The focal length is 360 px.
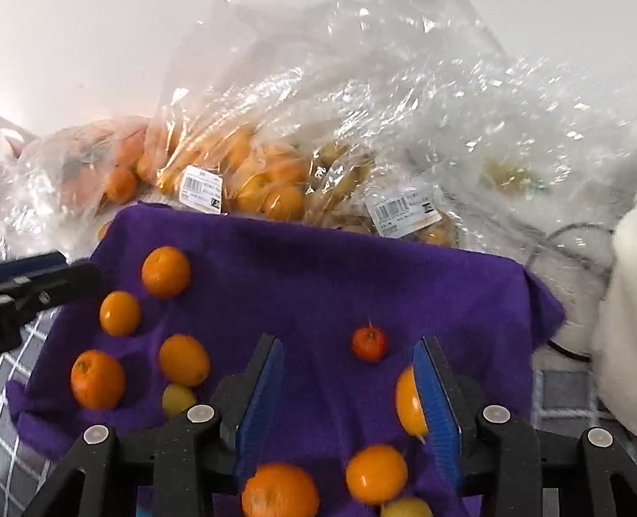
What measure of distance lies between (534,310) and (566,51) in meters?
0.212

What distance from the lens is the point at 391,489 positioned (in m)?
0.155

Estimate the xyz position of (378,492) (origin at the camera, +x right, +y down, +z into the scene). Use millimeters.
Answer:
(28, 120, 155)

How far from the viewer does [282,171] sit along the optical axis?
1.001 ft

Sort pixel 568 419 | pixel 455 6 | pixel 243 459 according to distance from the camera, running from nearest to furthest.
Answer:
1. pixel 243 459
2. pixel 568 419
3. pixel 455 6

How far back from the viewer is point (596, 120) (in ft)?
0.693

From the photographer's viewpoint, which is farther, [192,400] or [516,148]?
[516,148]

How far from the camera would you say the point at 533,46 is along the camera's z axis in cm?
21.3

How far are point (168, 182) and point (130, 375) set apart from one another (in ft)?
0.621

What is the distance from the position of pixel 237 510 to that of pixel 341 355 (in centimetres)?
12.0

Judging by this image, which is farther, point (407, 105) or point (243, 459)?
point (407, 105)

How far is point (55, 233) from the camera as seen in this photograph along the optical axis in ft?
0.971

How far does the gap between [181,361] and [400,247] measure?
0.527ft

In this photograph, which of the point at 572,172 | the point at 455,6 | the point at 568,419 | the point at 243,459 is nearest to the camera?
the point at 243,459

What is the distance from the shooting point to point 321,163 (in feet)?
0.977

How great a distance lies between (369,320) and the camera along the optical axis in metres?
0.239

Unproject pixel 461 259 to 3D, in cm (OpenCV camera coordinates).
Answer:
(9.3, 0.1, 22.2)

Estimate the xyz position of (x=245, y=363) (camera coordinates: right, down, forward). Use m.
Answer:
(-0.049, 0.070, 0.231)

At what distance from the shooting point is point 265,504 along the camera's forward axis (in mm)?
152

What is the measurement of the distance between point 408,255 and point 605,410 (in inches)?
7.08

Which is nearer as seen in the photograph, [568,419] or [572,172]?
[568,419]

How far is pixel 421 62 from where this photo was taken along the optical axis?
0.782 ft

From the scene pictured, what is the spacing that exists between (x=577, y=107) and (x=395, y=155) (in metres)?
0.158
